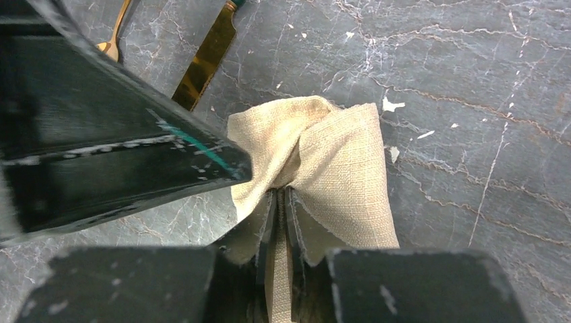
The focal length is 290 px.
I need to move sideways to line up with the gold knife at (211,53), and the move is 1.8 inches left.
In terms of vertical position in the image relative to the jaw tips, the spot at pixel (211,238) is further down.
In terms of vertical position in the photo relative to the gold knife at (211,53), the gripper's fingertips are further down.
